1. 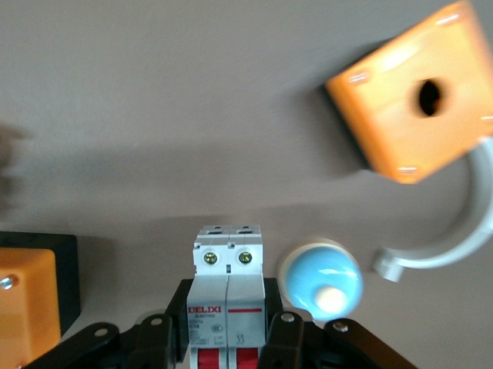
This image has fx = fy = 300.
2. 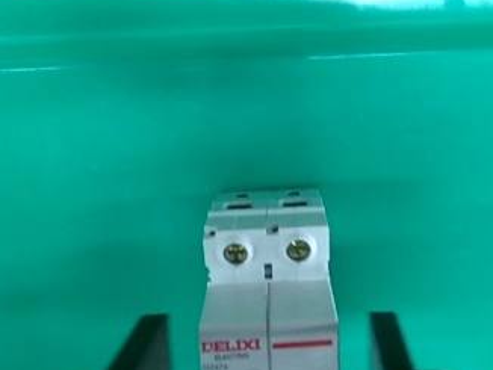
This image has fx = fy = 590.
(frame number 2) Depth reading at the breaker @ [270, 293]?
Depth: 16.5 cm.

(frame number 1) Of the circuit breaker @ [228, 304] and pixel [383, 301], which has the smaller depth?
The circuit breaker @ [228, 304] is in front.

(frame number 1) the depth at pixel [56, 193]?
The depth is 23.7 cm.

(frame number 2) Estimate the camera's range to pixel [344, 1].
15.5 cm from the camera.

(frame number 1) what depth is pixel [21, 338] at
I'd estimate 18.9 cm.

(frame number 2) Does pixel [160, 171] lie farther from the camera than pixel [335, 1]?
yes

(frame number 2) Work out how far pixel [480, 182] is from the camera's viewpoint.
Pixel [480, 182] sits about 20.1 cm away.

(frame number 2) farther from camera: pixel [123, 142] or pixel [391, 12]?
That would be pixel [123, 142].

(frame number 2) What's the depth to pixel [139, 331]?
Maybe 15.4 cm.

